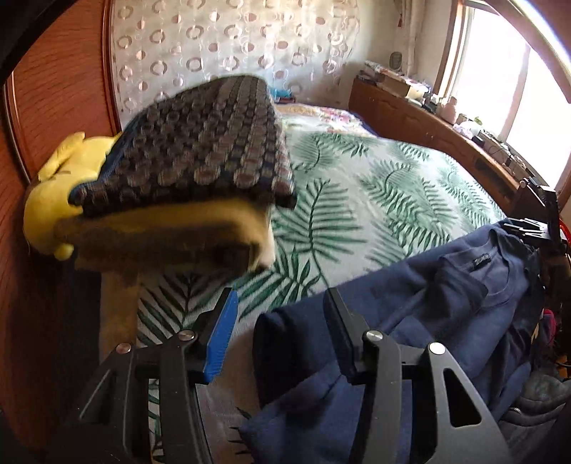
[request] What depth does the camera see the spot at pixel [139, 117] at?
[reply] 17.3cm.
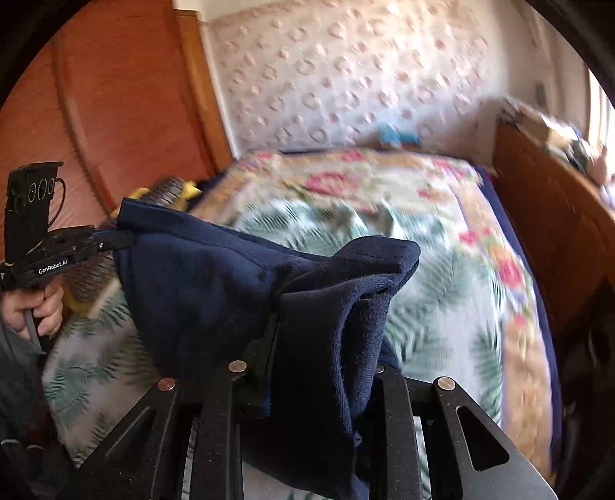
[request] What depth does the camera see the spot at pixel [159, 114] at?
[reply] 83.8cm.
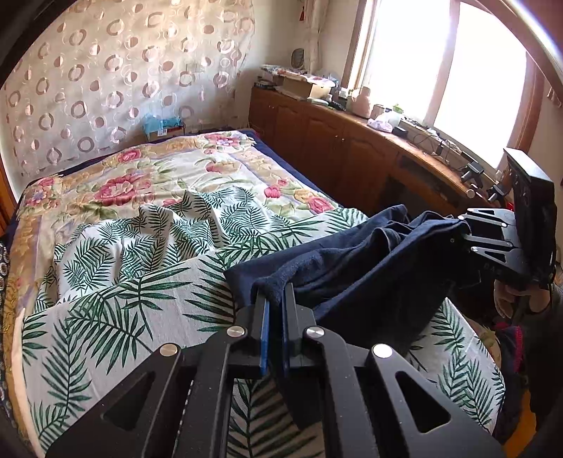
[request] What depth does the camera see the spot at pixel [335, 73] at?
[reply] 137.4cm.
